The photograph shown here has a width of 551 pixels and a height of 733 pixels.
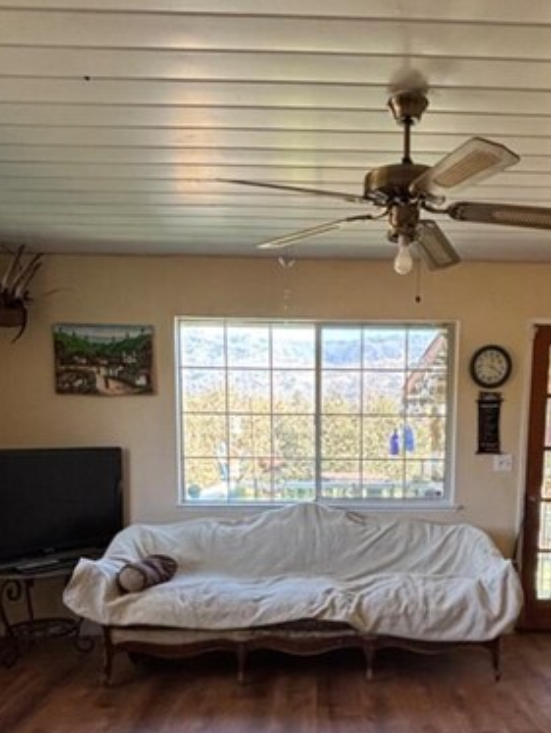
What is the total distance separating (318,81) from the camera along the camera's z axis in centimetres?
242

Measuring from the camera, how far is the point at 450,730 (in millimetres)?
2804

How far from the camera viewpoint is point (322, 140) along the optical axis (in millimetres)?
2881

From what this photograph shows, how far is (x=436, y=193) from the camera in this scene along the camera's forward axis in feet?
8.51

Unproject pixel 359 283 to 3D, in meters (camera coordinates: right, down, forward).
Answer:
(0.58, -0.50, 4.69)

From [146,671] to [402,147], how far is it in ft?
9.98

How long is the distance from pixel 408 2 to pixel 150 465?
3.33 meters

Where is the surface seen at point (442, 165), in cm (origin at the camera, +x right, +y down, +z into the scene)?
(51, -56, 214)

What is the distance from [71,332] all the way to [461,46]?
10.7ft

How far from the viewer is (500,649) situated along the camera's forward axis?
3.62 meters

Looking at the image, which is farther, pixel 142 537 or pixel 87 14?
pixel 142 537

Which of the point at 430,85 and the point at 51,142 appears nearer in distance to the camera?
the point at 430,85

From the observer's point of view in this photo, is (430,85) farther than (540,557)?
No

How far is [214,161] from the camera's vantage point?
315 centimetres

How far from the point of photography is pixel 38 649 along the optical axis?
426cm

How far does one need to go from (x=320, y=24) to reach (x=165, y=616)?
2.77 m

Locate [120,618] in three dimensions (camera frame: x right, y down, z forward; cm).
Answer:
(-83, 138, 355)

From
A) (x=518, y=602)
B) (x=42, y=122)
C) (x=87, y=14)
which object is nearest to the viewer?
(x=87, y=14)

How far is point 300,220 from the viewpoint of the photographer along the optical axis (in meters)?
3.92

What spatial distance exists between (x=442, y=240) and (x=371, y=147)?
54 cm

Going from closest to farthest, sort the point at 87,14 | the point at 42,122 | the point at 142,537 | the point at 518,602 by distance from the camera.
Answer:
1. the point at 87,14
2. the point at 42,122
3. the point at 518,602
4. the point at 142,537

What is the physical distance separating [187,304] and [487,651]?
2965 mm

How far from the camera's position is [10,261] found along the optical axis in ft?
15.8
